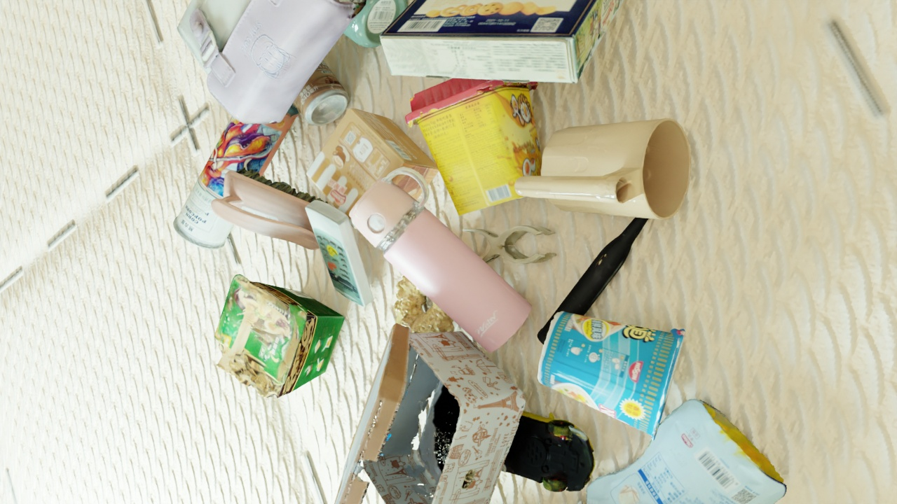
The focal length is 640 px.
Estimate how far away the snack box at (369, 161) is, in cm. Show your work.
Opposite edges: (332, 133), (418, 198)
Physical size across the view ~ 11.9 cm
Size in the image = sqrt((418 - 332)**2 + (198 - 133)**2) = 108 px
Depth = focal length * physical size / size in the image = 640 * 11.9 / 108 = 70.5 cm
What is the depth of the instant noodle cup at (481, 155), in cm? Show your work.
Opposite edges: (461, 79), (461, 215)
Physical size across the view ~ 13.4 cm
Size in the image = 215 - 79 = 136 px
Depth = focal length * physical size / size in the image = 640 * 13.4 / 136 = 63.1 cm
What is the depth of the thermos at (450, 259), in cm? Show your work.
Opposite edges: (373, 183), (512, 336)
Physical size across the view ~ 20.4 cm
Size in the image = sqrt((512 - 373)**2 + (336 - 183)**2) = 207 px
Depth = focal length * physical size / size in the image = 640 * 20.4 / 207 = 63.1 cm
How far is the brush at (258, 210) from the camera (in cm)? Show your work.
Opposite edges: (211, 201), (318, 245)
Physical size across the view ~ 13.7 cm
Size in the image = sqrt((318 - 211)**2 + (245 - 201)**2) = 116 px
Depth = focal length * physical size / size in the image = 640 * 13.7 / 116 = 75.6 cm
